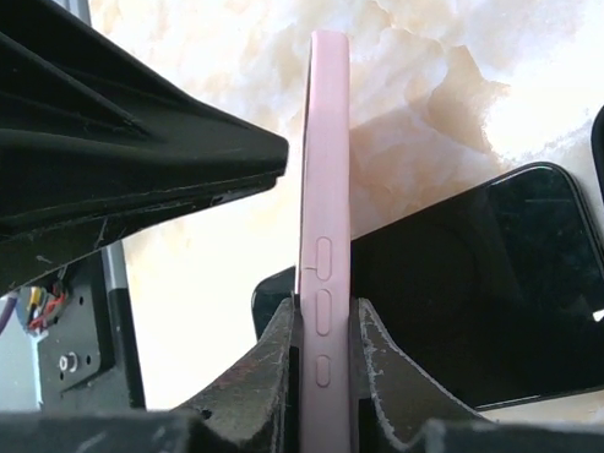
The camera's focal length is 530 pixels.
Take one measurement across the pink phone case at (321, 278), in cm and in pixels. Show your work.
Actual size ≈ 1.3 cm
Edges: (295, 279), (349, 278)
Apparent size = √((349 - 295)² + (279 - 278)²) = 54 px
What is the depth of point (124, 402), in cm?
32.3
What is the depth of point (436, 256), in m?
0.187
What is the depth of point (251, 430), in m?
0.063
